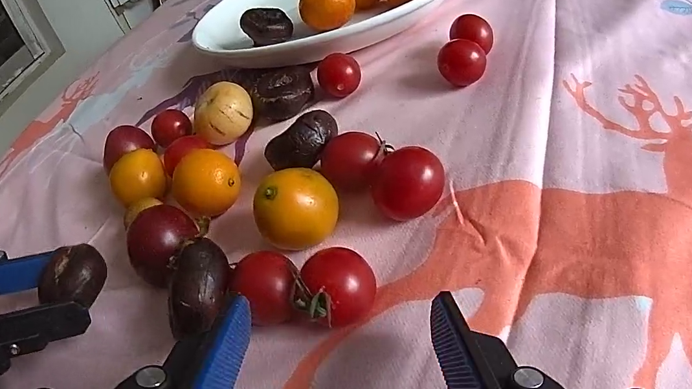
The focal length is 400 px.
What would you say the width of the tomato at pixel column 409, row 180 is? Give it in inches. Round it. 1
Looking at this photo, what's the depth of the smaller orange fruit at pixel column 326, row 5? Give it in inches. Round it. 12
